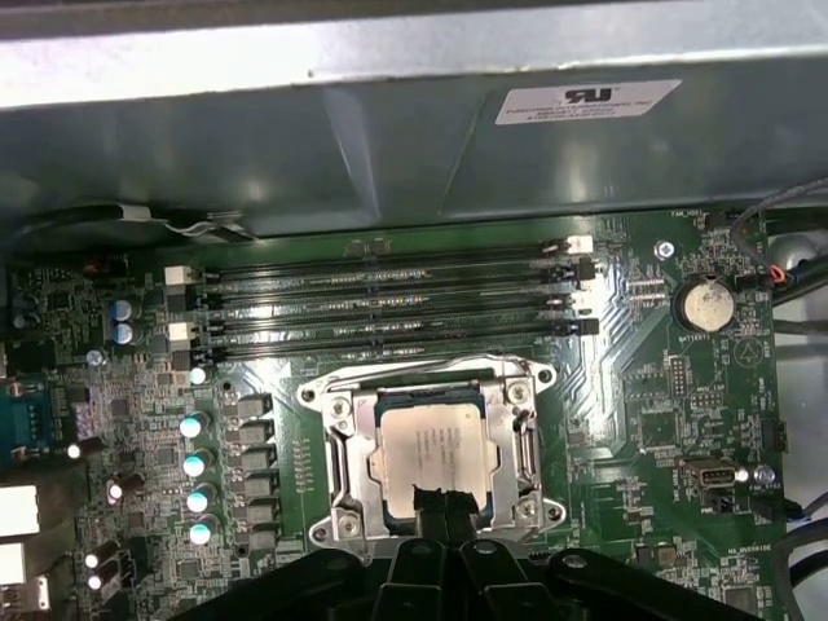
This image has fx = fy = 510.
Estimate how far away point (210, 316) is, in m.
0.196
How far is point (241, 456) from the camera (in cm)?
19.9
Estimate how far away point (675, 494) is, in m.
0.209
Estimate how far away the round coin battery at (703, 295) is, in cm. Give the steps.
Actual size ≈ 2.3 cm
Opposite edges: (701, 331), (705, 274)
Size in the image = √((705 - 701)² + (331 - 274)²) = 57 px
Distance from the camera = focal length × actual size / size in the image = 510 × 2.3 / 57 = 20.6 cm
